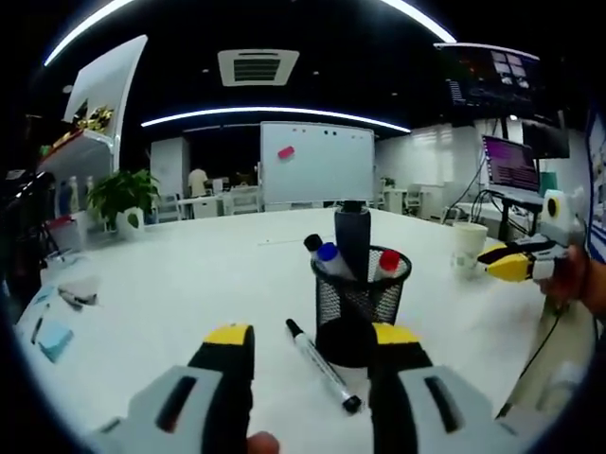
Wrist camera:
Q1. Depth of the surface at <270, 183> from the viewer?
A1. approx. 4 ft

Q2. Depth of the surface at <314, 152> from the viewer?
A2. approx. 5 ft

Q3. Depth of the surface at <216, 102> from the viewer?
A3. approx. 10 ft

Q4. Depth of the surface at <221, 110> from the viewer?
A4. approx. 11 ft

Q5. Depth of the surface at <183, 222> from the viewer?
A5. approx. 3 ft

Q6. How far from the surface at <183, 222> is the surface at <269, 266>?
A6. approx. 3 ft

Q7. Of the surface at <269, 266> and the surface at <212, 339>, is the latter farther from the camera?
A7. nope

